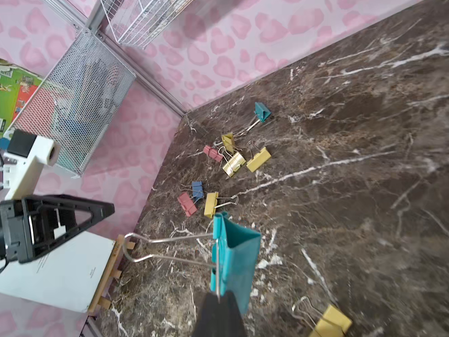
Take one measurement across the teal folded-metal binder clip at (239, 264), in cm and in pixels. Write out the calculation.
Actual size: about 2.3 cm
Edges: (213, 263), (255, 265)
Apparent size = sqrt((255 - 213)^2 + (265 - 263)^2) = 42 px
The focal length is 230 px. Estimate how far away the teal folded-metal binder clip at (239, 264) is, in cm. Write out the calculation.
Distance from the camera = focal length * actual size / apparent size = 230 * 2.3 / 42 = 12.6 cm
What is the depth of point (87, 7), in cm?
66.7
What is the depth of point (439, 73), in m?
0.310
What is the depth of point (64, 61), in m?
0.598
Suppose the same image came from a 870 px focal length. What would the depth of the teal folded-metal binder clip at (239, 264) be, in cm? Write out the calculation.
Distance from the camera = focal length * actual size / apparent size = 870 * 2.3 / 42 = 47.6 cm
